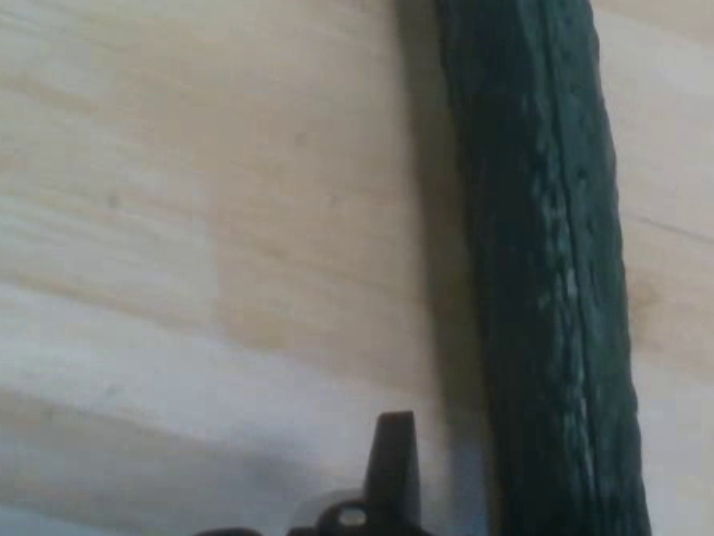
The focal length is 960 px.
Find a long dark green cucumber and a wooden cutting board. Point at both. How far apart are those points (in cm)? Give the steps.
Long dark green cucumber: pixel (519, 42), depth ≈ 22.8 cm
Wooden cutting board: pixel (204, 264), depth ≈ 24.0 cm
Gap in the image plane ≈ 9.4 cm
Depth gap = 24.0 − 22.8 = 1.2 cm
Straight-line distance = √(gap in the image plane² + depth gap²) = √(9.4² + 1.2²) = 9.5 cm
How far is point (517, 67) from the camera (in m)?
0.227
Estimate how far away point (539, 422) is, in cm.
21.6
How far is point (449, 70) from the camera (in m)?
0.243
